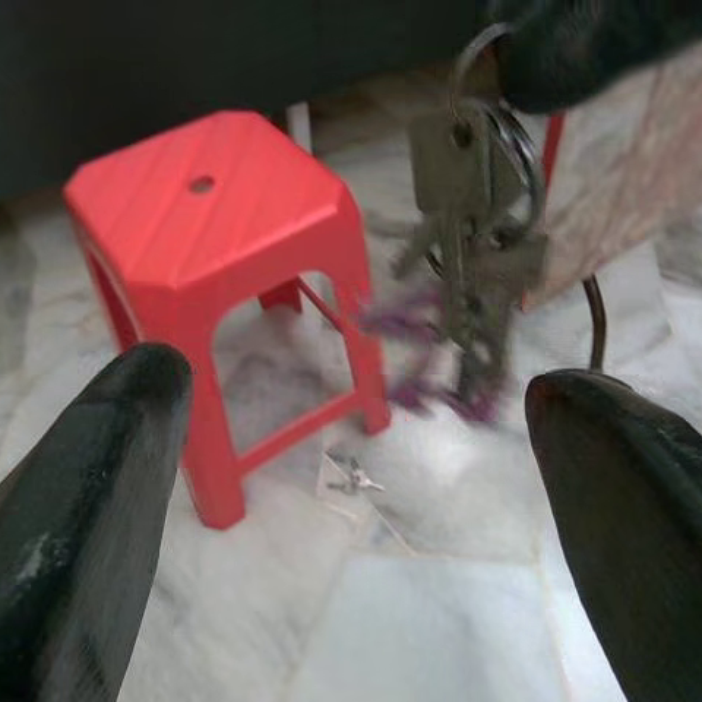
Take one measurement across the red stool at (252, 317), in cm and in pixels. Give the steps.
Physical size ≈ 43.9 cm
Edges: (178, 127), (300, 437)
Size in pixels = √((300 - 178)² + (437 - 127)²) = 333 px
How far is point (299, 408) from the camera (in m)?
0.991
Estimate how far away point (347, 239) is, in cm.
65.5
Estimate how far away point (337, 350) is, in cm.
106.4
